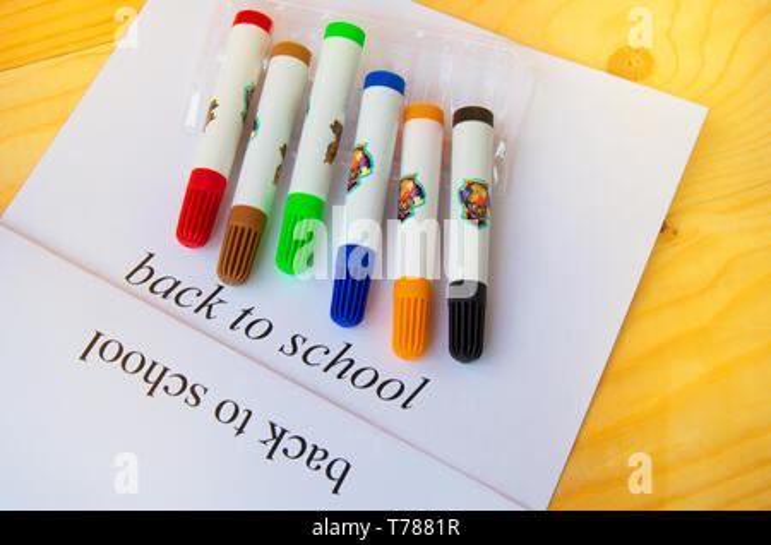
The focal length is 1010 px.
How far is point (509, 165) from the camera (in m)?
0.390
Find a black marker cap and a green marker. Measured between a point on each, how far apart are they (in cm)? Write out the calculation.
Black marker cap: at (466, 319), depth ≈ 35.3 cm
Green marker: at (319, 146), depth ≈ 36.8 cm
Offset across the image ≈ 8.1 cm
Depth offset = 36.8 − 35.3 = 1.5 cm
Distance = √(offset across the image² + depth offset²) = √(8.1² + 1.5²) = 8.2 cm
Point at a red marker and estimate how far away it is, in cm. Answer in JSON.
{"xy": [223, 127], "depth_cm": 37.6}
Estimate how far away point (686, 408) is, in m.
0.353
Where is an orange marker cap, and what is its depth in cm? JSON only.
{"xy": [412, 317], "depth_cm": 35.5}
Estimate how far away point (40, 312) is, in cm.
35.7
